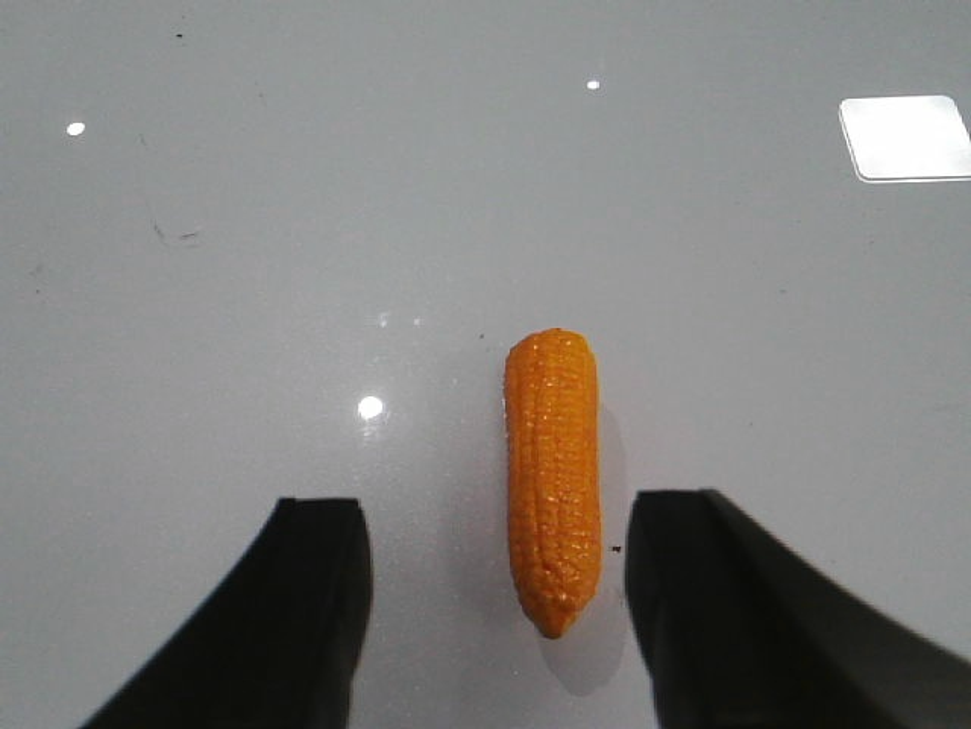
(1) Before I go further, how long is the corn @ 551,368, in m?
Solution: 0.132 m.
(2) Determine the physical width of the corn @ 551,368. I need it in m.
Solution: 0.037 m.
